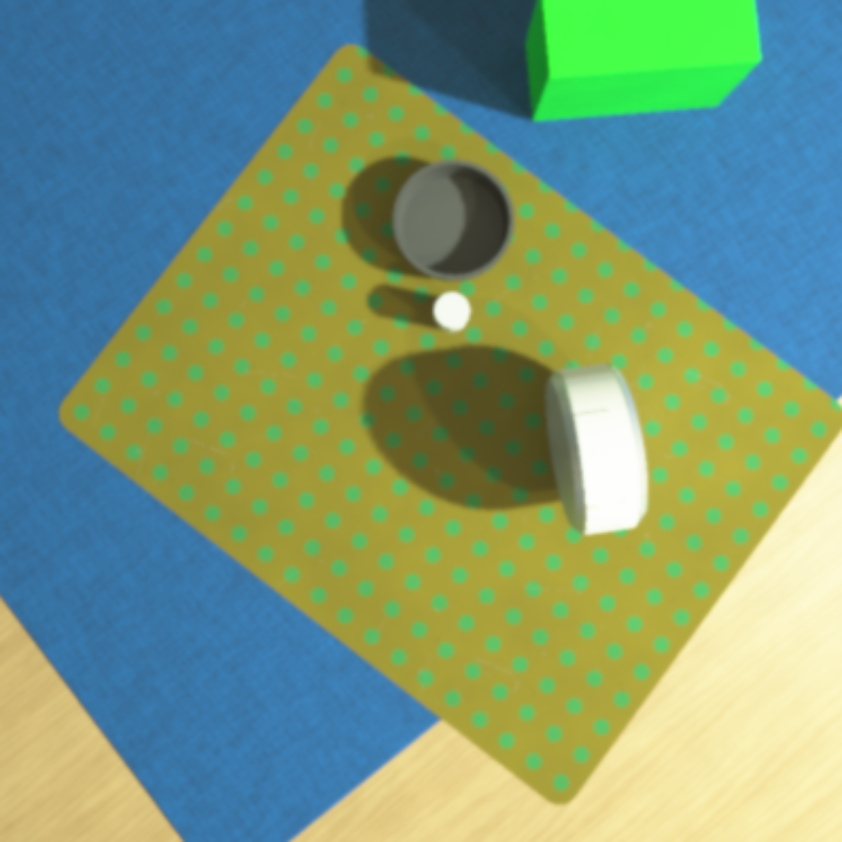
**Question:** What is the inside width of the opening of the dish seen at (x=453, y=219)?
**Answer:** 61 mm.

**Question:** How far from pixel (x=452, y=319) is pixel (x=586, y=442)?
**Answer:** 105 mm.

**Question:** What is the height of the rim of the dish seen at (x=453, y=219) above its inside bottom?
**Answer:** 19 mm.

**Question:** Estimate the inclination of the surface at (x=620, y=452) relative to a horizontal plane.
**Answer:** 1 deg.

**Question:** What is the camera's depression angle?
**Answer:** 89 deg.

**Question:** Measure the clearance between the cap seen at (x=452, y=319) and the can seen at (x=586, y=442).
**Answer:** 54 mm.

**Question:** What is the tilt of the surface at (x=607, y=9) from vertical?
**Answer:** 90 deg.

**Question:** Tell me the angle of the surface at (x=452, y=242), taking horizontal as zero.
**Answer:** 0 deg.

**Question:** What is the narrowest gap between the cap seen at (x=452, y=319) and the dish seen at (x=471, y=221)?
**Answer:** 8 mm.

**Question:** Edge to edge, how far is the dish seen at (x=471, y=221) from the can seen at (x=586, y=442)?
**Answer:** 67 mm.

